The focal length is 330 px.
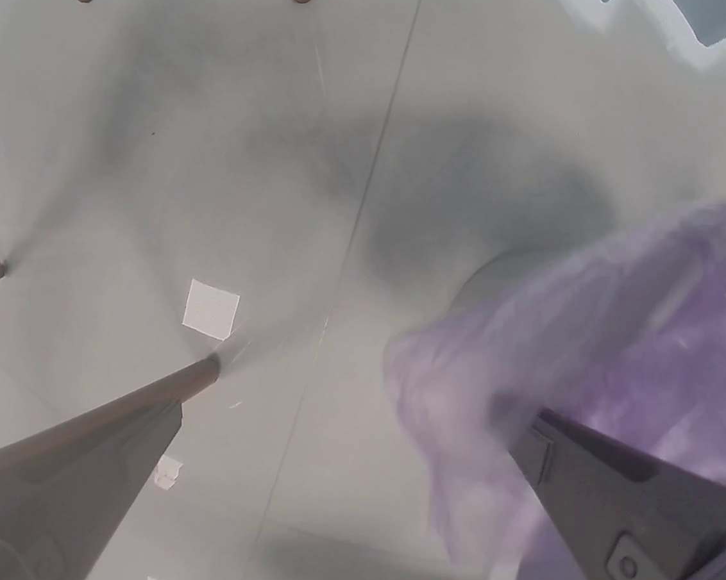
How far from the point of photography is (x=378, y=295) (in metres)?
0.314

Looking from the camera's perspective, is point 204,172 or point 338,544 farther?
point 338,544

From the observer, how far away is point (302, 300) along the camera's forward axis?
1.037 ft

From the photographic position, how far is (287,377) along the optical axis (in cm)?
32.7

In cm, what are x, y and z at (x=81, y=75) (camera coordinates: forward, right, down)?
(28.0, -36.4, -26.8)

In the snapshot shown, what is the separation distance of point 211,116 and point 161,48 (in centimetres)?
12.5

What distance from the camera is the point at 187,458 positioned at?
1.131 feet

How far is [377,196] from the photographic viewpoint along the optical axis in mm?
301

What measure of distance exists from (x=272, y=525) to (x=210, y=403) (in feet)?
0.573

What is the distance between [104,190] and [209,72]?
184mm

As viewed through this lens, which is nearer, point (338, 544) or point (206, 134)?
point (206, 134)

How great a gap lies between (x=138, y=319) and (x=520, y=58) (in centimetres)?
50.0

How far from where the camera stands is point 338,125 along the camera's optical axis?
29.1 centimetres

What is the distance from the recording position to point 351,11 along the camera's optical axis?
0.271m

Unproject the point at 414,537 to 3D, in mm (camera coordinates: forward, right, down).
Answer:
(353, 66, 296)

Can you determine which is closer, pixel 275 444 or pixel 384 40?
pixel 384 40

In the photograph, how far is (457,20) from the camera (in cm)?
27.1

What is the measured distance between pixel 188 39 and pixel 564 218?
0.452 meters

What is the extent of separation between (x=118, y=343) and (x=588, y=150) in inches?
22.02

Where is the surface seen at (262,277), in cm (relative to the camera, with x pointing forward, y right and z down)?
(31.3, -9.7, -1.1)

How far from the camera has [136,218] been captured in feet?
1.005
